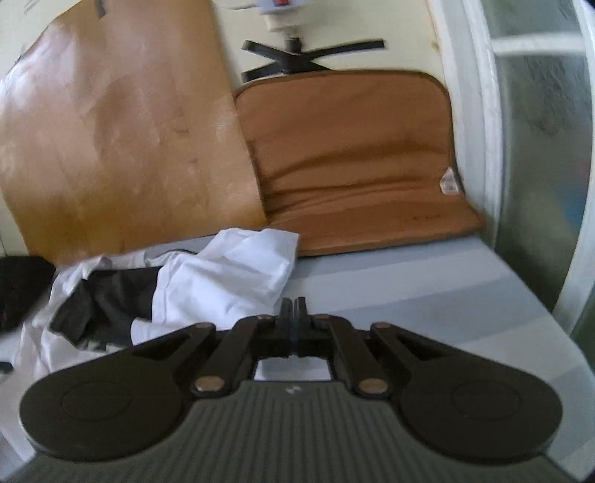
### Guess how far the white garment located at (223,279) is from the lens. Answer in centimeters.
Approx. 27.5 centimeters.

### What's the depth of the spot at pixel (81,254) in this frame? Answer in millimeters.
Approx. 554 millimeters.

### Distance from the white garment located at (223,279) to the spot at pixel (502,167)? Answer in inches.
Approx. 17.3 inches.

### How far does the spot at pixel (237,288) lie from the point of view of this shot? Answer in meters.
Approx. 0.261 meters.

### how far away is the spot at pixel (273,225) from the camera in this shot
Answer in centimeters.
Approx. 44.2 centimeters.

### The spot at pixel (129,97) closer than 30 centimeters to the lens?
No.

